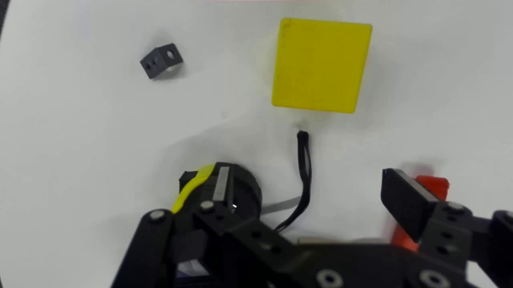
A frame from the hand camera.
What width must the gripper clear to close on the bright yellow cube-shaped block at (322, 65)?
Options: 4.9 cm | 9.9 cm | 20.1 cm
4.9 cm
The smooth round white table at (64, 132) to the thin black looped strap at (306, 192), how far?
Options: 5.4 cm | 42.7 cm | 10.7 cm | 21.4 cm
21.4 cm
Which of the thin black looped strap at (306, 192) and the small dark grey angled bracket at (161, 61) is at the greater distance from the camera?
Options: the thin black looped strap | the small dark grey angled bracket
the thin black looped strap
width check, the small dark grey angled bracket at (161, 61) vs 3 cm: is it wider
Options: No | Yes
No
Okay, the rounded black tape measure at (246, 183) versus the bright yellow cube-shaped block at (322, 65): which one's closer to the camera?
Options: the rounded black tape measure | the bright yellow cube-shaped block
the bright yellow cube-shaped block
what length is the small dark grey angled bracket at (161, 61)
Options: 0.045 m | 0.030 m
0.030 m
